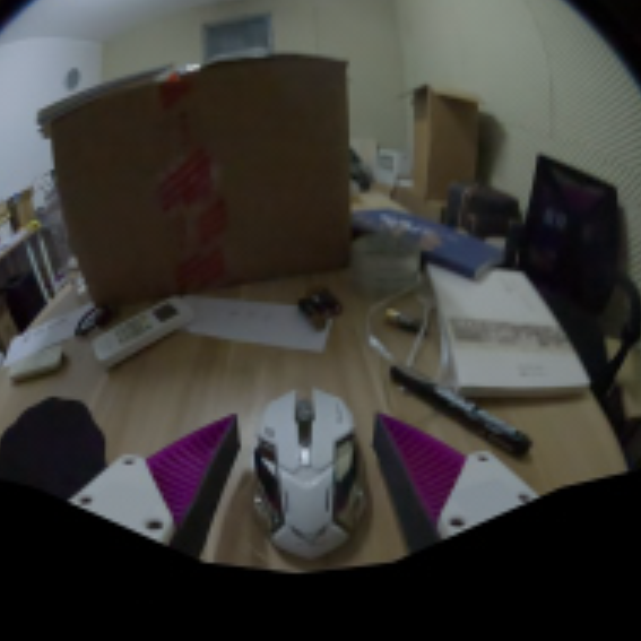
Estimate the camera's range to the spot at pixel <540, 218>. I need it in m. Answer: 0.933
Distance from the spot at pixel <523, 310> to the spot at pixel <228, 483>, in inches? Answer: 14.8
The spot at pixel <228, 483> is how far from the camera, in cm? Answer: 18.3
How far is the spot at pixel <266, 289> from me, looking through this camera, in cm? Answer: 40.3
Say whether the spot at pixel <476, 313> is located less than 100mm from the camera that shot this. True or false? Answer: false
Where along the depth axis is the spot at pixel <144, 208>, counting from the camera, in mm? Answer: 312
